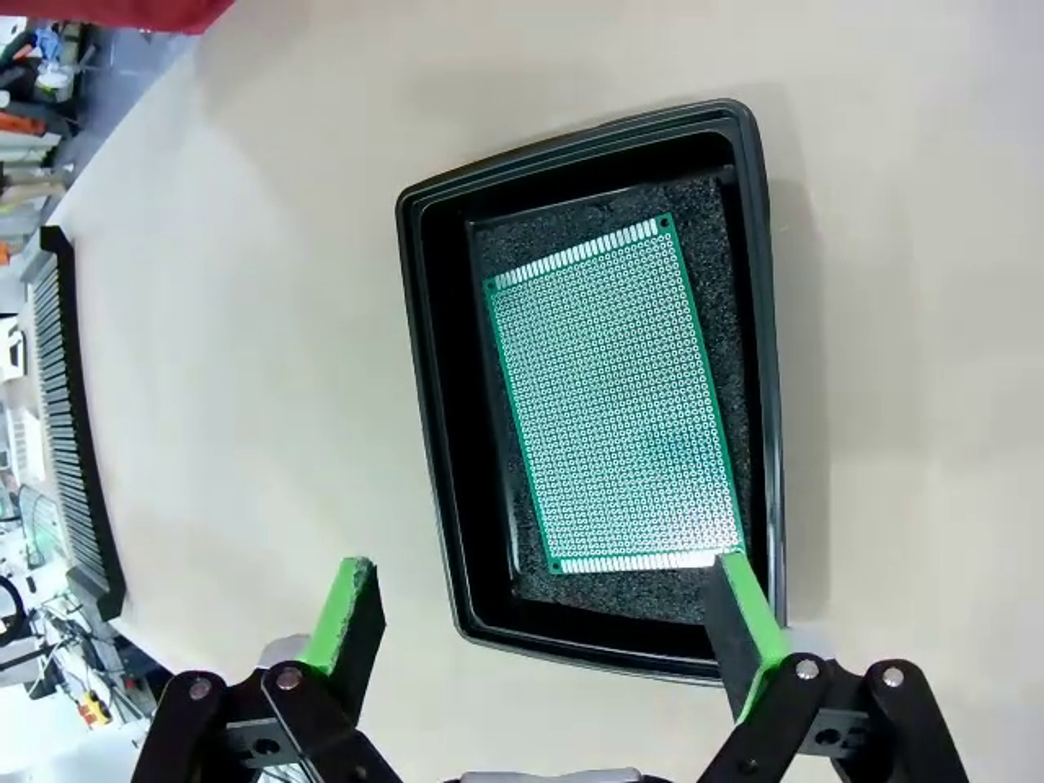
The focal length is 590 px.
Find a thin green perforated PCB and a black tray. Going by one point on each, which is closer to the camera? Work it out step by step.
Thin green perforated PCB: pixel (596, 325), depth: about 20.7 cm
Black tray: pixel (694, 139), depth: about 16.2 cm
Comparison: 16.2 < 20.7
Closer to the camera: black tray
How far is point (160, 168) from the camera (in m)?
0.389
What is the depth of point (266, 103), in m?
0.303
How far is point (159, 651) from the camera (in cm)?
56.9
